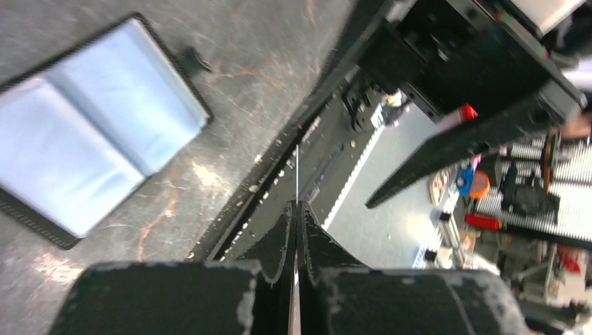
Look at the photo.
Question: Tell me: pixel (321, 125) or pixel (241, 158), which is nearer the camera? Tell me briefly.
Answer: The closer one is pixel (241, 158).

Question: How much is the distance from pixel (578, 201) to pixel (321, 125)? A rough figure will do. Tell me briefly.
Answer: 397 centimetres

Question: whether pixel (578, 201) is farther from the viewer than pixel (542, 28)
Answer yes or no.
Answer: yes

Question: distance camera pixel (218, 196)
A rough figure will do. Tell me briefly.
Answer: Depth: 30 centimetres.

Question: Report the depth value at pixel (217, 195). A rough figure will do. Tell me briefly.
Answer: Somewhere near 30 centimetres.

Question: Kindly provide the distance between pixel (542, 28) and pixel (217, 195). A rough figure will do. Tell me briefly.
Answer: About 27 centimetres, straight-line.

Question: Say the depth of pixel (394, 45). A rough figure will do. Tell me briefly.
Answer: 19 centimetres, roughly.

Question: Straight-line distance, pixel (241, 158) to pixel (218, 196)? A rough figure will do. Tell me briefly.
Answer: Somewhere around 5 centimetres.

